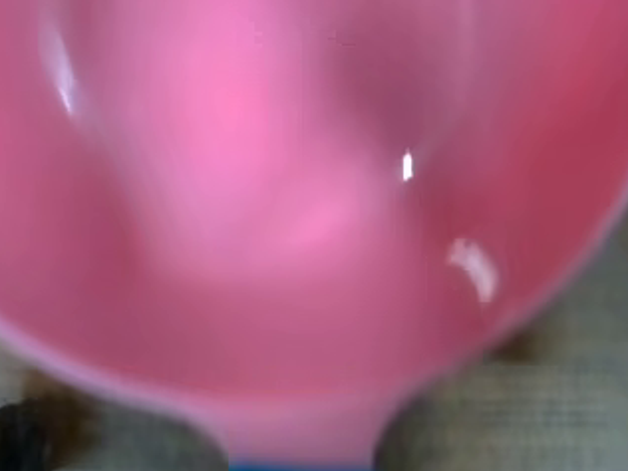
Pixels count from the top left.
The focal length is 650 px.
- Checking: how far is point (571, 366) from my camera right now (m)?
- 0.109 m
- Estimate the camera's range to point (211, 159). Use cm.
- 9.3 cm
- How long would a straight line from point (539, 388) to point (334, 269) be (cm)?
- 4.5 cm
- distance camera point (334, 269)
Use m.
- 0.094 m
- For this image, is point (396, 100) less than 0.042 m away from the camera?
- no
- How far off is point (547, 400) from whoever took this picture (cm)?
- 11.0 cm
